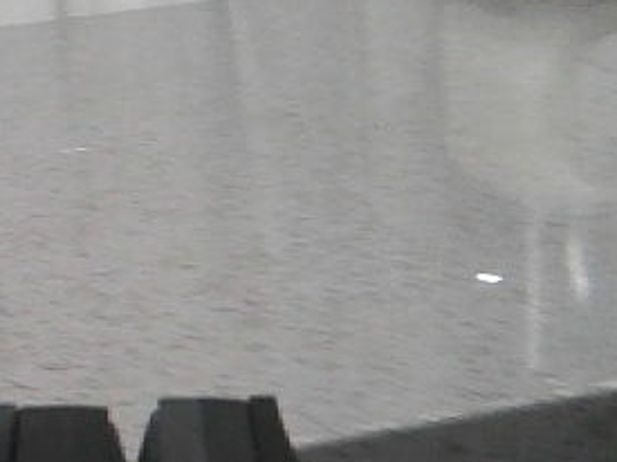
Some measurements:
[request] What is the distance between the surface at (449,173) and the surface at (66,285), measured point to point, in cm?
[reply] 20.0cm
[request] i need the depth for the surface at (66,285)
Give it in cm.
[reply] 44.8cm
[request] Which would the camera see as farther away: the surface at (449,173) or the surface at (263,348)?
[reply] the surface at (449,173)
